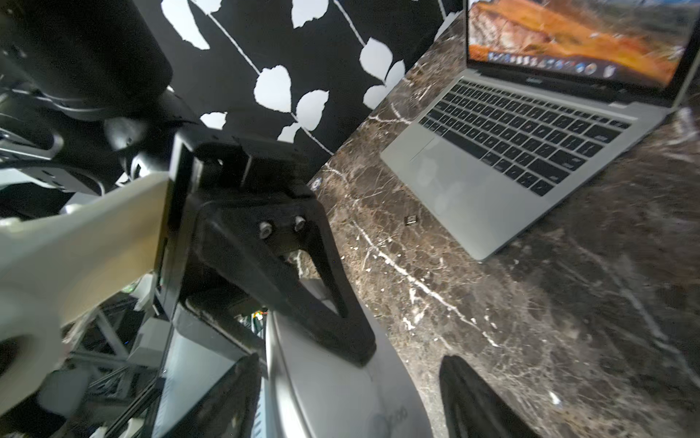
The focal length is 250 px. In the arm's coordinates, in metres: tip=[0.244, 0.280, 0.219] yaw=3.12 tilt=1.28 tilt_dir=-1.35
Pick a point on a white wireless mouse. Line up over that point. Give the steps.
White wireless mouse: at (341, 402)
Going straight down, the gripper lands at: (348, 365)
Error right in the picture ≈ 0.001 m
Error up in the picture ≈ -0.012 m
Picture right, in the arm's axes = (cos(yaw), sin(yaw)) = (cos(3.12), sin(3.12)) = (-1.000, 0.022)
Picture up, in the arm's axes = (-sin(yaw), cos(yaw)) = (-0.022, -1.000)
Move = error right × picture right + error up × picture up = 0.001 × (-1.000, 0.022) + (-0.012) × (-0.022, -1.000) = (-0.001, 0.012) m
Target = tip + move = (0.244, 0.280) + (-0.001, 0.012) = (0.243, 0.292) m
Distance to move = √((-0.001)² + 0.012²) = 0.012 m
Already lined up (within 0.02 m)? 0.012 < 0.02, so yes
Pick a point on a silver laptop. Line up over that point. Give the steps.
Silver laptop: at (511, 151)
Going straight down, the gripper lands at: (348, 365)
Error right in the picture ≈ 0.121 m
Error up in the picture ≈ 0.256 m
Picture right, in the arm's axes = (cos(yaw), sin(yaw)) = (cos(3.12), sin(3.12)) = (-1.000, 0.022)
Picture up, in the arm's axes = (-sin(yaw), cos(yaw)) = (-0.022, -1.000)
Move = error right × picture right + error up × picture up = 0.121 × (-1.000, 0.022) + 0.256 × (-0.022, -1.000) = (-0.127, -0.253) m
Target = tip + move = (0.244, 0.280) + (-0.127, -0.253) = (0.117, 0.027) m
Distance to move = √((-0.127)² + (-0.253)²) = 0.283 m
Already lined up (within 0.02 m)? 0.283 ≥ 0.02, so no
